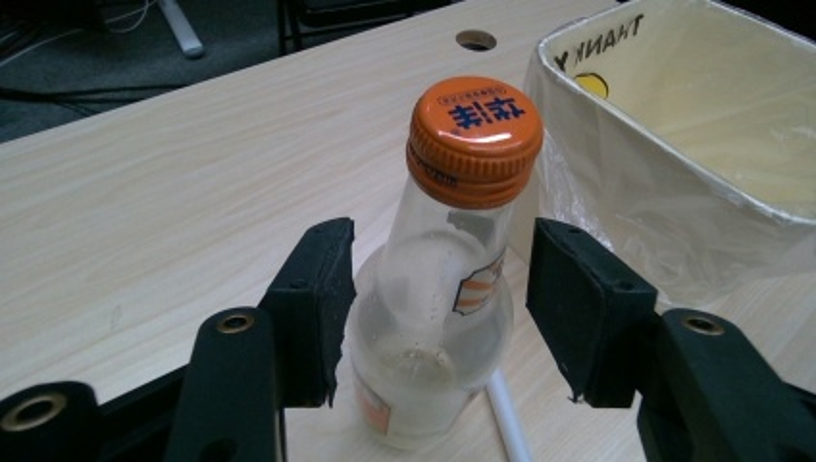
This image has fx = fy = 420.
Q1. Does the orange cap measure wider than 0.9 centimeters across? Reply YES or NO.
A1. YES

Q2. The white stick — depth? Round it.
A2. 25 centimeters

